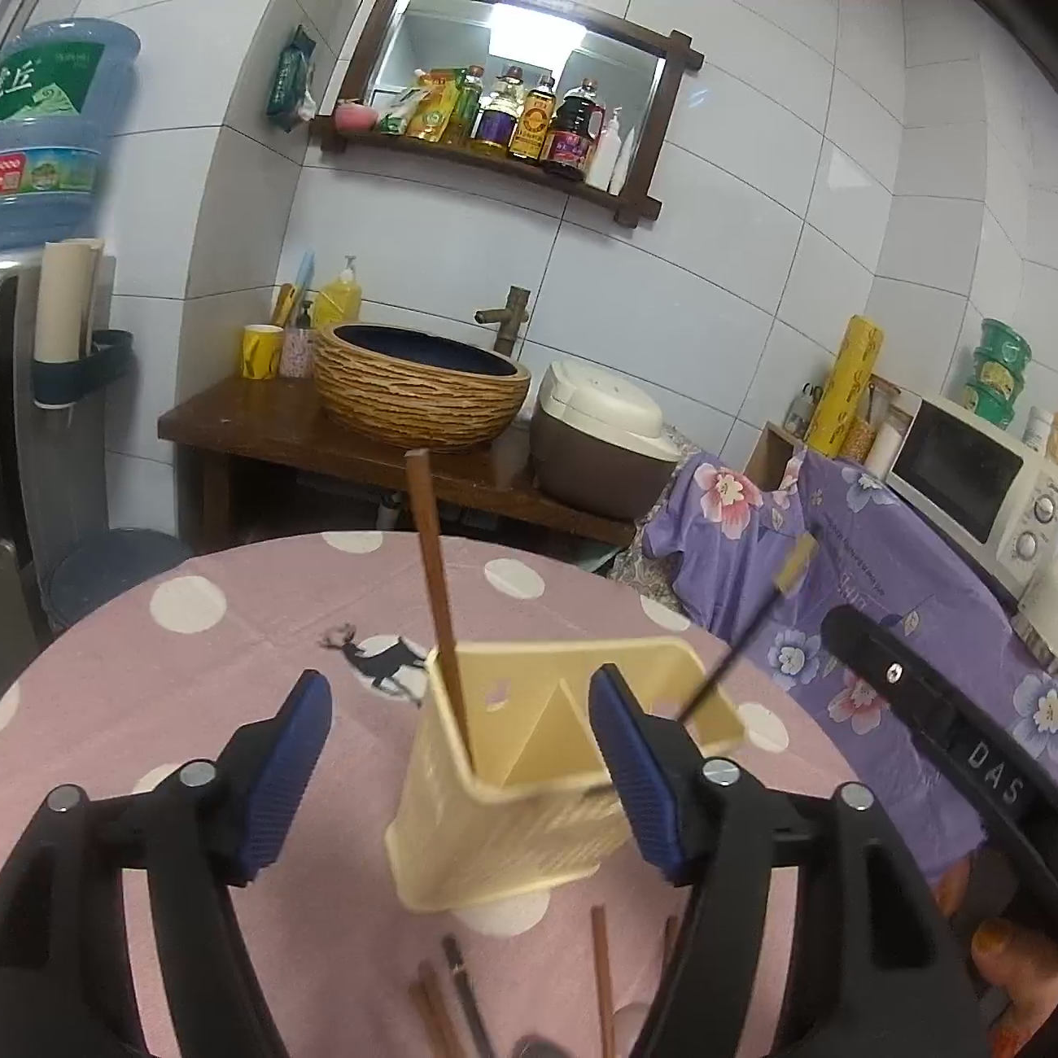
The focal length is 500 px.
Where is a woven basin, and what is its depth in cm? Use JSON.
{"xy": [418, 391], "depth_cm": 69.8}
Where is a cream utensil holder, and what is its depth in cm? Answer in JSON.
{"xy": [507, 838], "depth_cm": 17.6}
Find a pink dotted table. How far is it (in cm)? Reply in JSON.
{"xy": [215, 650], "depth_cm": 35.1}
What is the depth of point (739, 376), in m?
1.08
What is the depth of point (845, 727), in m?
0.63
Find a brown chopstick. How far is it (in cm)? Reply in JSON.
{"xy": [435, 587], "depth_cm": 17.9}
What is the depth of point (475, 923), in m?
0.23
